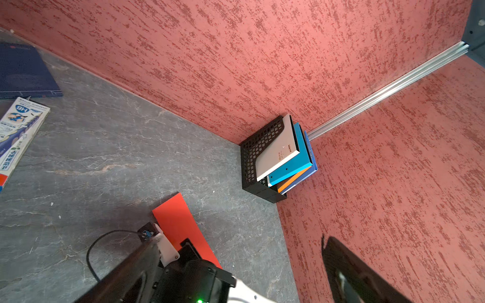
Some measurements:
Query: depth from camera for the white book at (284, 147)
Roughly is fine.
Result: 703 millimeters
